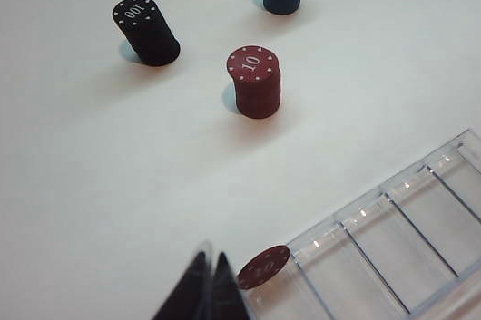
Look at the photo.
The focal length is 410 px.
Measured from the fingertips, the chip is 16.9 cm away.
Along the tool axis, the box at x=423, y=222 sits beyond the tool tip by 15.1 cm.
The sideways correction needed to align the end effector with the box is 13.0 cm right.
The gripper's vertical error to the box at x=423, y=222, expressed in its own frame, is 13.5 cm down.
